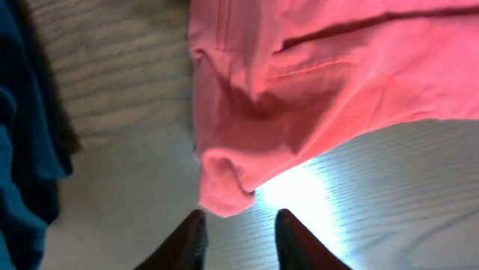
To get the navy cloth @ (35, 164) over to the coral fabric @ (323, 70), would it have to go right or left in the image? Right
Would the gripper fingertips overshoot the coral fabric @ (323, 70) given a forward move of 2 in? No
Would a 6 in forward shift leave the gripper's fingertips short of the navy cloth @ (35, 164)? No
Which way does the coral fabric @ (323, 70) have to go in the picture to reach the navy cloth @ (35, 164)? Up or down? Down
